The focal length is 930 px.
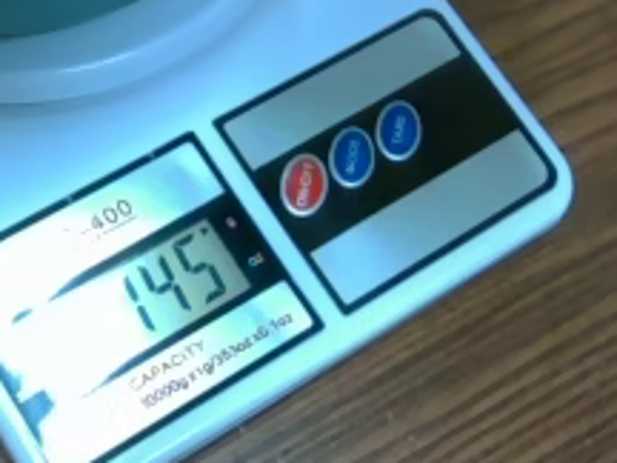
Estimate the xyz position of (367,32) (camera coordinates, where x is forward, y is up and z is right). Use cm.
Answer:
(24.3, 4.9, 1.3)

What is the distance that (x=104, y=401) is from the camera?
0.192m

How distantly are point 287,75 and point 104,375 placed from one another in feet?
0.285

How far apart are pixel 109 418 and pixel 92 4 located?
85 millimetres

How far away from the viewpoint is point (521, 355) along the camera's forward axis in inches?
9.22

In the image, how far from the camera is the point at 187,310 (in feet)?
0.672

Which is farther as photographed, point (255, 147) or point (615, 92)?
point (615, 92)

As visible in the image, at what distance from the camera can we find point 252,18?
9.31 inches

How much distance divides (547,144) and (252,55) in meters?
0.076

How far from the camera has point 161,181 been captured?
21.4cm

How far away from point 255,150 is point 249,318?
41mm

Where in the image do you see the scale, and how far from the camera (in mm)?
(149, 298), 204 mm

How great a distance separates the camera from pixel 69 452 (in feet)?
0.610

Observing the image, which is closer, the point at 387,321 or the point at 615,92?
the point at 387,321

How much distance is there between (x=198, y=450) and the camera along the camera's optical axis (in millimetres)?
208

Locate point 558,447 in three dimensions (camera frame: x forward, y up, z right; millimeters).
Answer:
(225, -51, 58)

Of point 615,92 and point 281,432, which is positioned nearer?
point 281,432

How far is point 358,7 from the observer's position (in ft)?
0.805
